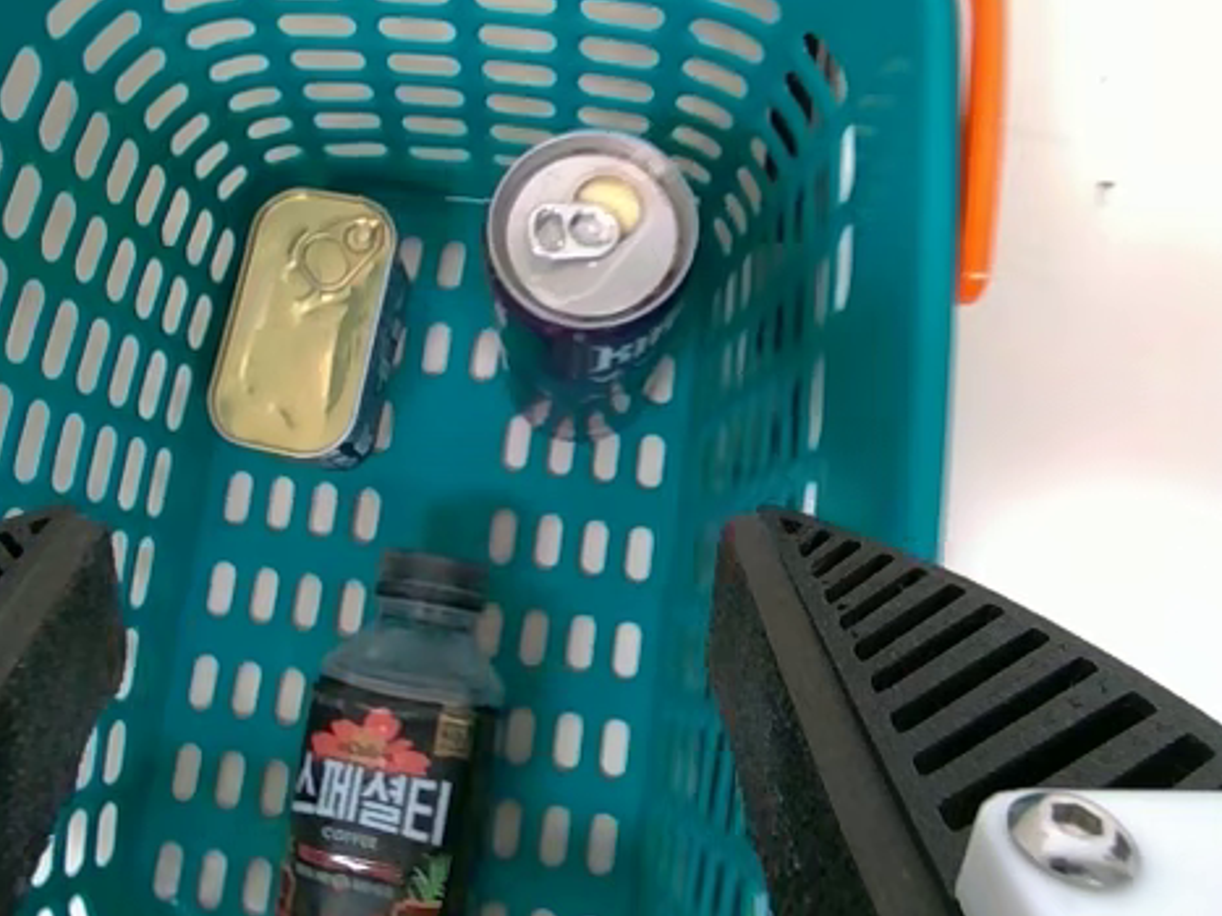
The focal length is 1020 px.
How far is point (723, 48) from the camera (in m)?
0.315
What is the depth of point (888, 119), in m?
0.236
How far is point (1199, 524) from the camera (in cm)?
25.7
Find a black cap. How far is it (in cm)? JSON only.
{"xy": [433, 582], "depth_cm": 35.1}
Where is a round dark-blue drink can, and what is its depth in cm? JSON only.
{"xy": [590, 263], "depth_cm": 26.7}
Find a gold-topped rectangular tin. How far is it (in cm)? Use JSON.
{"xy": [289, 325], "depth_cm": 38.0}
